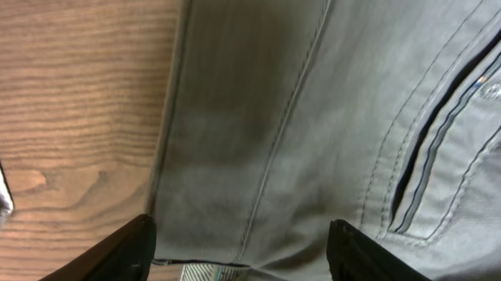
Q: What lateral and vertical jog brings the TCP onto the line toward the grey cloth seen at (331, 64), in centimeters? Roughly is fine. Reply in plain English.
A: Adjust 4 centimeters right and 4 centimeters up.
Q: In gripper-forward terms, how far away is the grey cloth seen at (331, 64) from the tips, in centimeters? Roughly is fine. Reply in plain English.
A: I'd say 5 centimeters.
